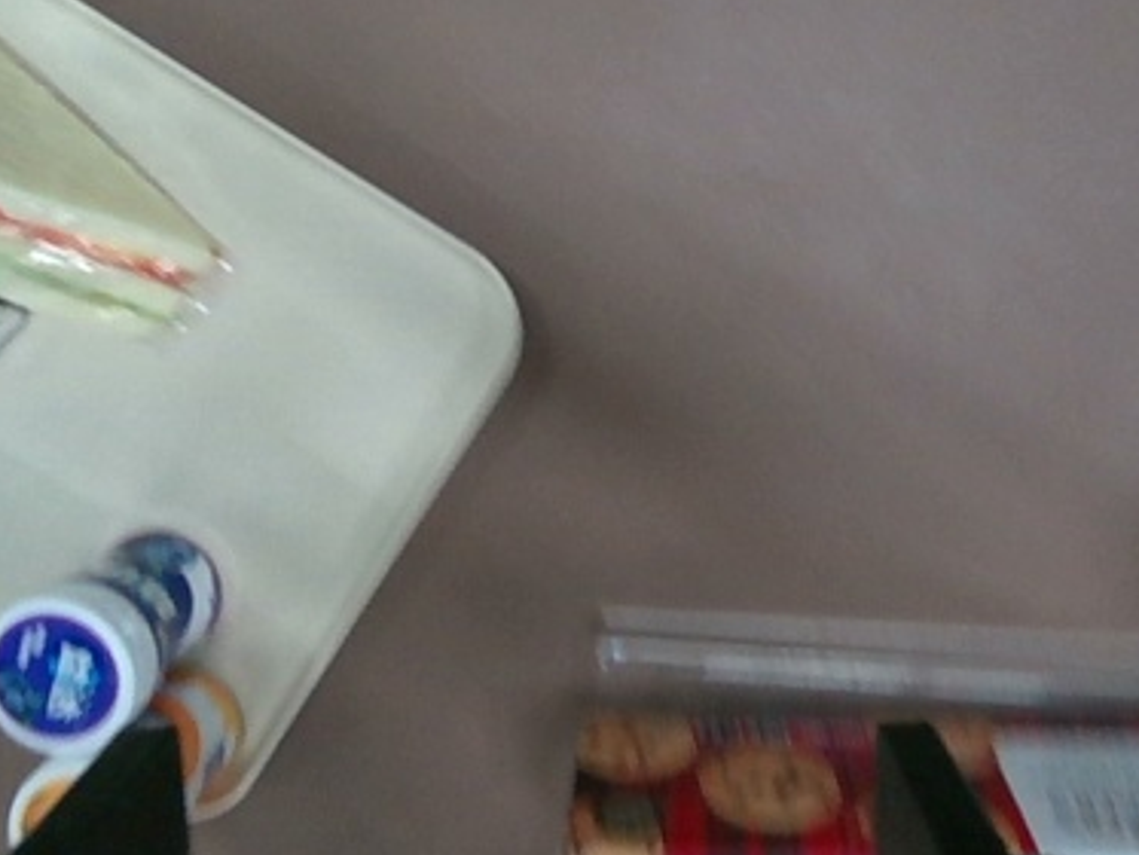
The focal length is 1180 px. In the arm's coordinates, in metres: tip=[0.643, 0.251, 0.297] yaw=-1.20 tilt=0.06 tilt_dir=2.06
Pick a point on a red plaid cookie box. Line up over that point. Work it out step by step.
Red plaid cookie box: pixel (767, 853)
Where the gripper would land: (643, 363)
Gap right in the picture ≈ 0.041 m
Gap up in the picture ≈ -0.135 m
Picture right, in the arm's axes = (cos(yaw), sin(yaw)) = (cos(-1.20), sin(-1.20)) = (0.362, -0.932)
Picture up, in the arm's axes = (-sin(yaw), cos(yaw)) = (0.932, 0.362)
Move = gap right × picture right + gap up × picture up = 0.041 × (0.362, -0.932) + (-0.135) × (0.932, 0.362) = (-0.111, -0.087) m
New position = tip + move = (0.643, 0.251) + (-0.111, -0.087) = (0.532, 0.164) m
Distance to move = √((-0.111)² + (-0.087)²) = 0.141 m
Lined up before moving (within 0.02 m)? 0.141 ≥ 0.02, so no
